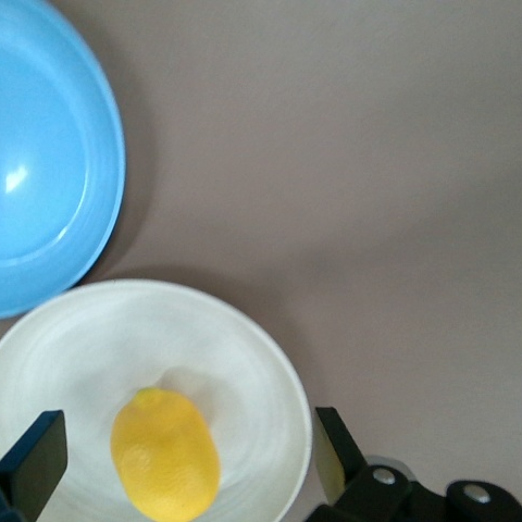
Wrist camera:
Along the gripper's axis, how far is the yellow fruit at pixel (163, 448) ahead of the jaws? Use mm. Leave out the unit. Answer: 74
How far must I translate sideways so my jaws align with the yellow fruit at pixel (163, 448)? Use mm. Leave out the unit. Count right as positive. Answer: -20
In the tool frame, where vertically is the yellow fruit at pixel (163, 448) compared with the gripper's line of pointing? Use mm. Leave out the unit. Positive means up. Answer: -58
